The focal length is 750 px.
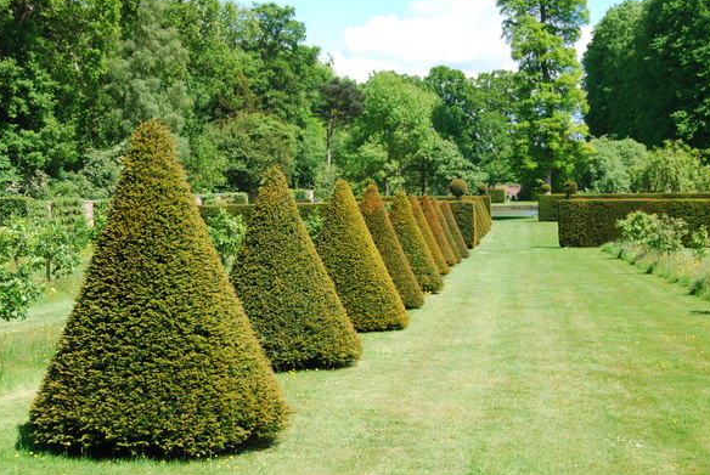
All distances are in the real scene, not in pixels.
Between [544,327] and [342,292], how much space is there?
3784 mm

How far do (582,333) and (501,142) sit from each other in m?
67.1

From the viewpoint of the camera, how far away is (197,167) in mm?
49163

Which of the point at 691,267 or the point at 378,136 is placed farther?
the point at 378,136

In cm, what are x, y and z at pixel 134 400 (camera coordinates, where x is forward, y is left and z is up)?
(626, 183, -135)

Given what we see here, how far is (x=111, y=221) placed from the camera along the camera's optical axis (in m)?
6.55

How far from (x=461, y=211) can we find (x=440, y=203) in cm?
556

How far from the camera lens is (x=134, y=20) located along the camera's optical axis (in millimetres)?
42986

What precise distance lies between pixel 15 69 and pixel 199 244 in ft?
97.5

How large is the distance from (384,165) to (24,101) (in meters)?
33.7

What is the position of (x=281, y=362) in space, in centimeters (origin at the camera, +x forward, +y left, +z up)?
(972, 95, -161)

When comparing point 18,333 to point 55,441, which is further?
point 18,333

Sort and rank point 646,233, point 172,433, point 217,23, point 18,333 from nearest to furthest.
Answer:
1. point 172,433
2. point 18,333
3. point 646,233
4. point 217,23

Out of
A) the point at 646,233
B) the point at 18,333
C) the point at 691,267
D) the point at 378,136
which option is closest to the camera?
the point at 18,333

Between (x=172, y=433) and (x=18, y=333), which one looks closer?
(x=172, y=433)

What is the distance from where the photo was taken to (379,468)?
6194 mm

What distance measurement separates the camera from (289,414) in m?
7.56

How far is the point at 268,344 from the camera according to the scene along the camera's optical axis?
31.7ft

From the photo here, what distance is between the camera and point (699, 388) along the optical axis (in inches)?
344

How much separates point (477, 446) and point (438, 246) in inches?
593

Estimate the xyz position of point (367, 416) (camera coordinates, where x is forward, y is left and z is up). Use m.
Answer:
(7.77, -0.13, -1.85)

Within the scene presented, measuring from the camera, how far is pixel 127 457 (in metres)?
6.43

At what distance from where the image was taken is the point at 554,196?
47.7m
